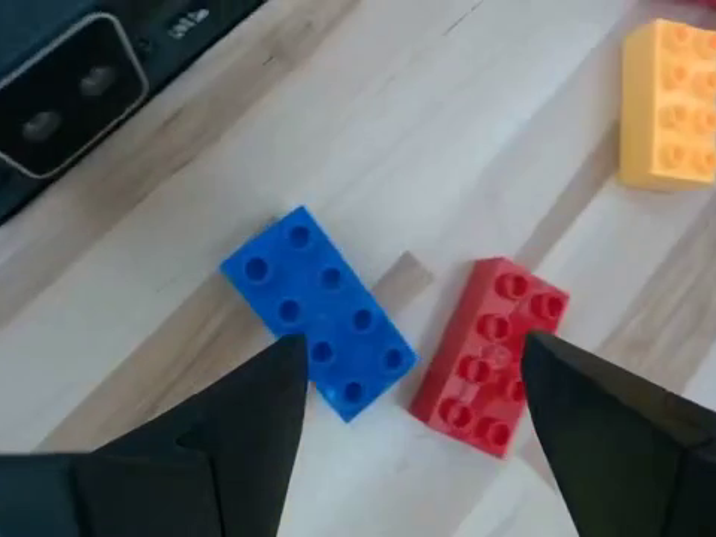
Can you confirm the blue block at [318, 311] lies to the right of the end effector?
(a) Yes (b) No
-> (b)
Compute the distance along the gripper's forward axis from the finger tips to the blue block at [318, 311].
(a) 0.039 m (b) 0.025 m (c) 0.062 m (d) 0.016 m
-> (a)
